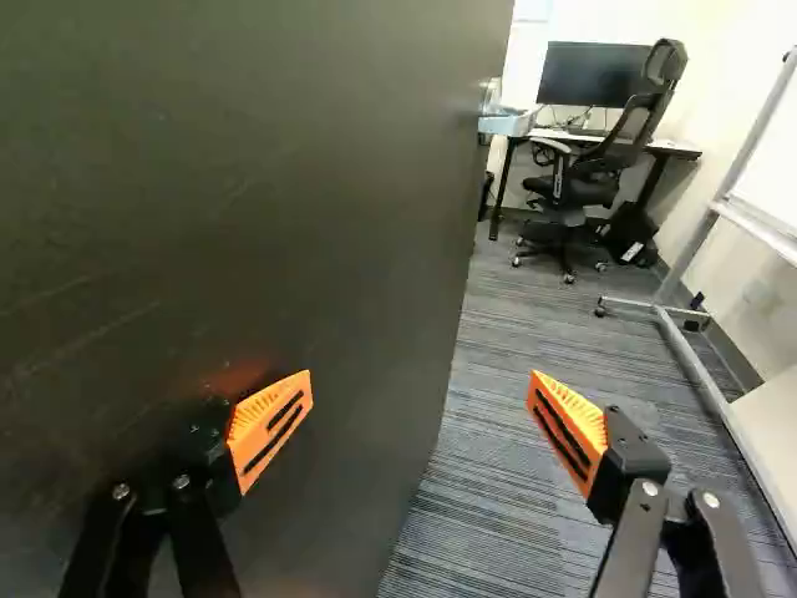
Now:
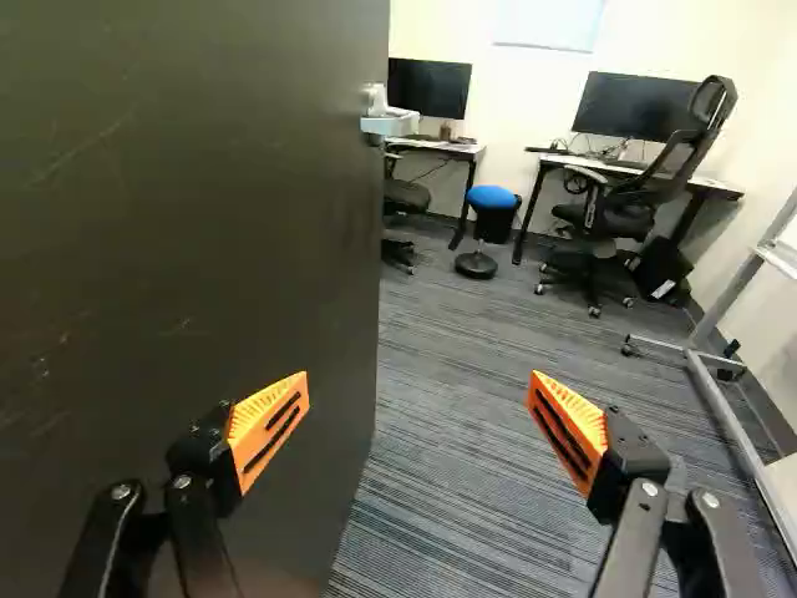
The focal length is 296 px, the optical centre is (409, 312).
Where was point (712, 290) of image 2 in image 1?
[676, 248]
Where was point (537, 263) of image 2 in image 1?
[513, 237]
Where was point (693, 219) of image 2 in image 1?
[656, 182]
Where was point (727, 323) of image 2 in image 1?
[692, 277]
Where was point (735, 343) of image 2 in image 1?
[700, 295]
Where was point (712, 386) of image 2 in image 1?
[680, 337]
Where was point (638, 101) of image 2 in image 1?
[596, 69]
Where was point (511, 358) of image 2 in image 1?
[492, 329]
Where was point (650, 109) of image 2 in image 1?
[608, 75]
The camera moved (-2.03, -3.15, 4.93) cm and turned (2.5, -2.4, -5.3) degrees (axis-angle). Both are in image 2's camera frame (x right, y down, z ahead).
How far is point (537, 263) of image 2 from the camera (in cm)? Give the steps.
In image 1: (513, 237)
Lens distortion: small
Without the rotation = (513, 237) rotated by (-2.5, 2.4, 5.3) degrees = (532, 260)
Shift in x = 532 - 537 = -5 px, too small to triangulate
Depth by eye ≈ 246.3 cm
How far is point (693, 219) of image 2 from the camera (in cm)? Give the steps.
In image 1: (656, 182)
Lens distortion: small
Without the rotation = (656, 182) rotated by (-2.5, 2.4, 5.3) degrees = (684, 217)
Shift in x = 684 - 693 = -9 px, too small to triangulate
Depth by eye ≈ 215.8 cm
